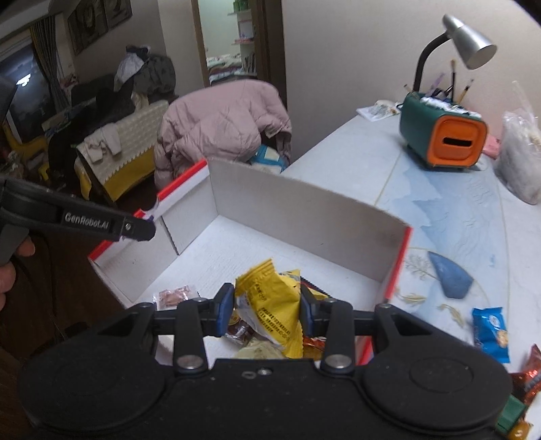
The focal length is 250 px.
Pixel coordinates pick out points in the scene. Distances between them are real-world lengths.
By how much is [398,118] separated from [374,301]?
2.182 feet

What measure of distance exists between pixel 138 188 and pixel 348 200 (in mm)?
1777

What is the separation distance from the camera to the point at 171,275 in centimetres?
33.3

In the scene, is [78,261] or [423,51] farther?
[78,261]

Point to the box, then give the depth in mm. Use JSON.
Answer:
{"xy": [298, 203], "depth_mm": 299}

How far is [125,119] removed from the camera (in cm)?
135.2

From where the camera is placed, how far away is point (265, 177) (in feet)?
0.995

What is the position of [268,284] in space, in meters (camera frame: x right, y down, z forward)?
(0.002, 0.026, 0.121)

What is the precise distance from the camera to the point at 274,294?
0.120 metres

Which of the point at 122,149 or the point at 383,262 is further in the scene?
the point at 122,149

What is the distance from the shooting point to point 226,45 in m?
2.745

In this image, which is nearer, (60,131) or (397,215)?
(397,215)

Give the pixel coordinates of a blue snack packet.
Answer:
[490, 330]

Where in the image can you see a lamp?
(470,41)

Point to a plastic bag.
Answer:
[519, 152]

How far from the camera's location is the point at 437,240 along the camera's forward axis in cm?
33.9

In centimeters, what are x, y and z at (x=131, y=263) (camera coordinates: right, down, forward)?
(-16.5, 4.1, 27.9)

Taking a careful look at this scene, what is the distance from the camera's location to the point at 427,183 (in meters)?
0.439

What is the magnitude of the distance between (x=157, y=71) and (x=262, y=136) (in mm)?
1063

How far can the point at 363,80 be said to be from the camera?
2.802 ft

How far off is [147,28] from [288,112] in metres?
1.366
